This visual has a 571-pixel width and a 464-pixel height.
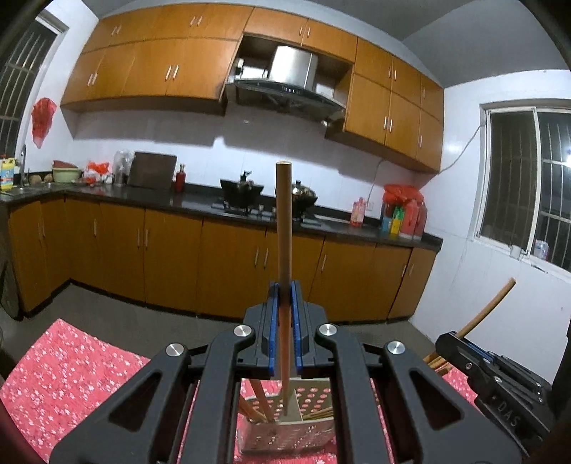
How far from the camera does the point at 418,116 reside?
1.52 metres

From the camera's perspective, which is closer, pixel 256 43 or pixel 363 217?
pixel 256 43

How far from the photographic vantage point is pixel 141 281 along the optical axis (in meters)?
1.21

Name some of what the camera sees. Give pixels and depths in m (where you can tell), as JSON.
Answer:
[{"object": "wooden chopstick", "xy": [283, 228], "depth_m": 0.096}, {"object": "perforated utensil holder", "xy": [285, 433]}, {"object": "range hood", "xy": [285, 89], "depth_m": 1.222}]

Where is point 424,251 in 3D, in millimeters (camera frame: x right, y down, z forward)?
(1174, 167, 1592)

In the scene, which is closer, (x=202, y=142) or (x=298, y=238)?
(x=298, y=238)

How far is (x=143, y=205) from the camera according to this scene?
110.2cm

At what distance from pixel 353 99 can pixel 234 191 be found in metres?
1.12

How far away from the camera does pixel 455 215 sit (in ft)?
4.90

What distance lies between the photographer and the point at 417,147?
1.59 meters

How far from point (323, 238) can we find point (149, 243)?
1.09 metres

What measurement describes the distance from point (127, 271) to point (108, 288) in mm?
263

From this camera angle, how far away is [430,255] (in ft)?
5.32

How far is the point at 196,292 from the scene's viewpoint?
1.30 m

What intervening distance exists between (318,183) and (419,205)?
0.98 metres

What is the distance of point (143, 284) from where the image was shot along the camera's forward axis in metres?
1.21

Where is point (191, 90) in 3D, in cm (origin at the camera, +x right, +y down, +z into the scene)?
(-63.0, -95.6, 116.3)

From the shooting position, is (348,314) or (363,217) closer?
(348,314)
